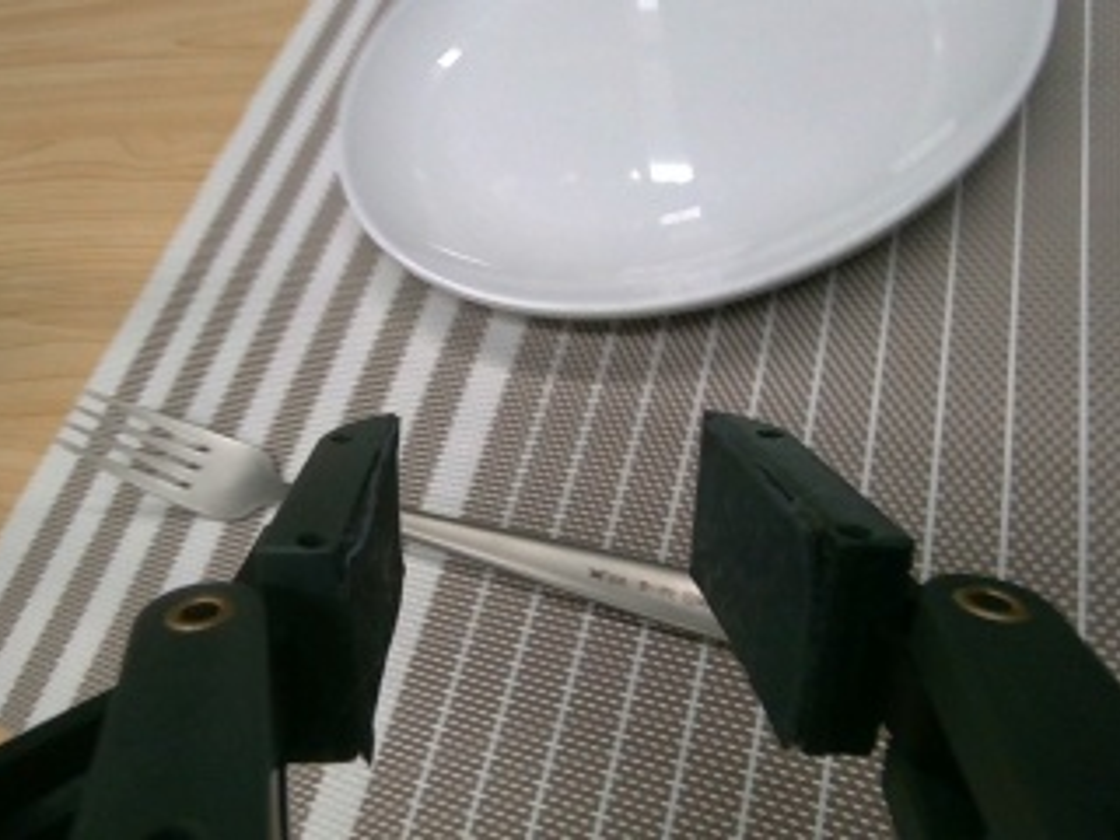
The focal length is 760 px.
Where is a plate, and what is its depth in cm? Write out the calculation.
Location: (694, 134)
Edge pixels: (337, 159), (974, 159)
Size in the image = 974 - 337 = 637 px
Actual size ≈ 17.3 cm
Distance from the camera = focal length × actual size / size in the image = 760 × 17.3 / 637 = 20.6 cm
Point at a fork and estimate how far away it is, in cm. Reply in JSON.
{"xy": [176, 463], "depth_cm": 22.6}
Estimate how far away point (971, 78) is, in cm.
18.8
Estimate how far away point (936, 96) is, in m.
0.194
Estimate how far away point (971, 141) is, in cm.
17.0
